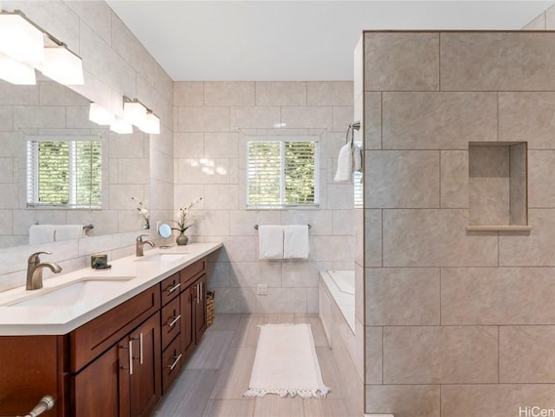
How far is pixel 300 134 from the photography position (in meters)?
3.40

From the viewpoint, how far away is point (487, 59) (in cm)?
141

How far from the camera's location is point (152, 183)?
9.57ft

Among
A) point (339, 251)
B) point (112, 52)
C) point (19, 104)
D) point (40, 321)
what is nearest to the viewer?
point (40, 321)

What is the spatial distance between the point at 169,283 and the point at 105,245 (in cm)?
66

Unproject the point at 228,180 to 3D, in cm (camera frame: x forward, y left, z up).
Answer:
(345, 55, 32)

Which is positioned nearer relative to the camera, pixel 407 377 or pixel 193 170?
pixel 407 377

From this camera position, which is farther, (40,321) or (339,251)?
(339,251)

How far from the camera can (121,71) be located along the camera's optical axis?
7.97ft

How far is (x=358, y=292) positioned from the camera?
5.09 feet

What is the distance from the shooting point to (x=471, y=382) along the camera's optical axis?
56.4 inches

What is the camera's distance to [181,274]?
7.25 feet

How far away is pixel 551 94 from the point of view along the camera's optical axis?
141 centimetres

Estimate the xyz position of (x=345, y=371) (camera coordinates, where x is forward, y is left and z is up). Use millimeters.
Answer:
(1903, -439, -1040)

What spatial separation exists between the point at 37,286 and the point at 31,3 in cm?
147

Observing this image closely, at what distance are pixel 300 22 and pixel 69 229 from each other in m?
2.21

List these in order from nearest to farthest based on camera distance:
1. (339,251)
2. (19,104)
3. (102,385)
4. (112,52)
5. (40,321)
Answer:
(40,321) < (102,385) < (19,104) < (112,52) < (339,251)

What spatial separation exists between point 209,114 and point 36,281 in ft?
8.04

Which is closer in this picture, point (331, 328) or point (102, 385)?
point (102, 385)

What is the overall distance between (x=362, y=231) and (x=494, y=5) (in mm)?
2060

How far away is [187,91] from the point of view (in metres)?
3.46

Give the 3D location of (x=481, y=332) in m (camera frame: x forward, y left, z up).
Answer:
(1.43, -1.00, -0.60)

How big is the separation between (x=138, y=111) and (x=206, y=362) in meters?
2.11
